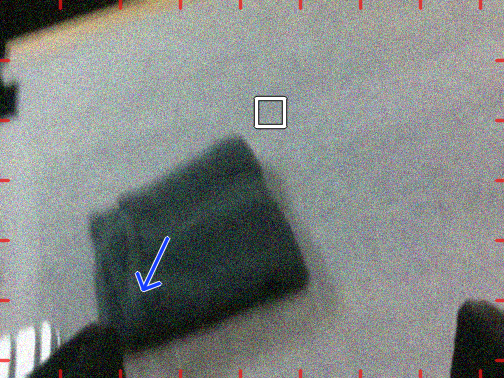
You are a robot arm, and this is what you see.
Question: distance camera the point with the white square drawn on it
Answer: 55.7 centimeters

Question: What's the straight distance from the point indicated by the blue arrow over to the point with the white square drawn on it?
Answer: 22.5 centimeters

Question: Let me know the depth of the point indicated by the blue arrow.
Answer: 41.3 centimeters

